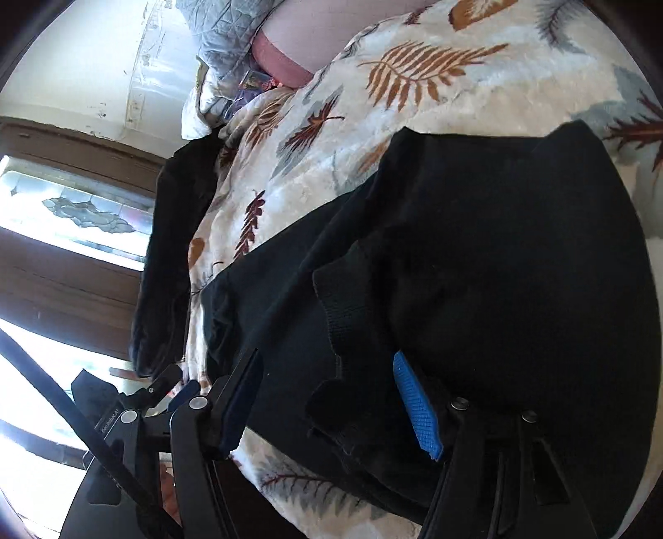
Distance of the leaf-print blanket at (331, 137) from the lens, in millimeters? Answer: 250
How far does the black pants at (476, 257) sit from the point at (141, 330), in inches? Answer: 27.1
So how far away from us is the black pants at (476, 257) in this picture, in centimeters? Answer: 10.4
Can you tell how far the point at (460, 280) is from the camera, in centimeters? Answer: 10.7
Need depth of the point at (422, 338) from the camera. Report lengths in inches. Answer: 4.4
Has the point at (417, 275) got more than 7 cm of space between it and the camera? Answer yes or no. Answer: yes
